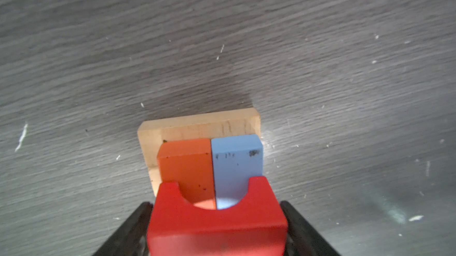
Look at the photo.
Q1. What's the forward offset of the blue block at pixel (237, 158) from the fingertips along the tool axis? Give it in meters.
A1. 0.015

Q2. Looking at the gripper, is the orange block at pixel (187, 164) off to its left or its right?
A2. left

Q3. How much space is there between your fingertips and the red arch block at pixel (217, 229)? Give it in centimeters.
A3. 2.1

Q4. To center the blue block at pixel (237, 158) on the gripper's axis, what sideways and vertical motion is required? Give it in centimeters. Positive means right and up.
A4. +1.5, +2.3

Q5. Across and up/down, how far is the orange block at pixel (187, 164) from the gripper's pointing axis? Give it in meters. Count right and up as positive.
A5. -0.013, +0.022

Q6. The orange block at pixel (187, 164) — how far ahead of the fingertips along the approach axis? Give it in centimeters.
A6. 1.3

